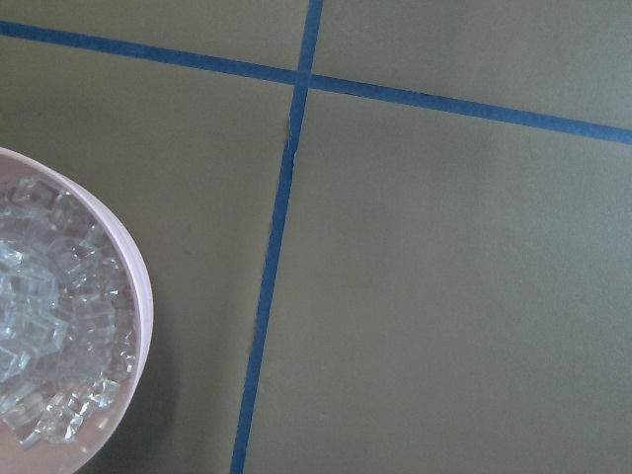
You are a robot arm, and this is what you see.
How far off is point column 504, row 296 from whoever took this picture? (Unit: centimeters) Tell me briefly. From the viewpoint of this photo, point column 504, row 296 is 34.4 cm away.
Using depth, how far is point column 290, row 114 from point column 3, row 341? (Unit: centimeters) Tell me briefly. The real-world distance between point column 290, row 114 and point column 3, row 341 is approximately 23.9 cm.
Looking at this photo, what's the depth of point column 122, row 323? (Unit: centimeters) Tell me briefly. The estimated depth of point column 122, row 323 from the camera is 28.6 cm.
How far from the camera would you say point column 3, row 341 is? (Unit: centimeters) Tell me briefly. From where the picture was taken, point column 3, row 341 is about 28.1 cm away.
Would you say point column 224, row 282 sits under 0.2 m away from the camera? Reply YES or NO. NO
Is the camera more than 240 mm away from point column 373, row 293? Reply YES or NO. YES
